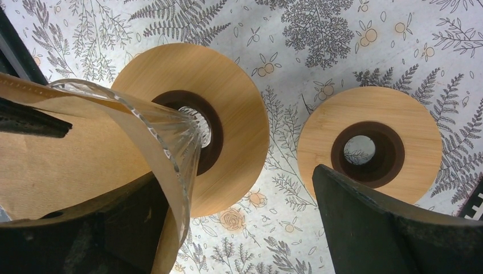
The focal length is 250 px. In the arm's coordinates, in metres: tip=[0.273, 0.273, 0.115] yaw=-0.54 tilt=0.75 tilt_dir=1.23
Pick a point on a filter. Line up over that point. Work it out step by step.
Filter: at (74, 162)
Going straight down, the gripper lands at: (246, 164)
Error right in the picture ≈ -0.084 m
Error up in the picture ≈ 0.009 m
Picture right, in the arm's axes = (cos(yaw), sin(yaw)) = (cos(-0.54), sin(-0.54)) = (0.858, -0.514)
Picture up, in the arm's axes = (-sin(yaw), cos(yaw)) = (0.514, 0.858)
Move = error right * picture right + error up * picture up = -0.084 * (0.858, -0.514) + 0.009 * (0.514, 0.858) = (-0.067, 0.051) m
Goal = tip + move = (0.273, 0.273) + (-0.067, 0.051) = (0.206, 0.324) m
Distance to move = sqrt((-0.067)^2 + 0.051^2) = 0.084 m
Lined up before moving (within 0.02 m)? 0.084 >= 0.02, so no
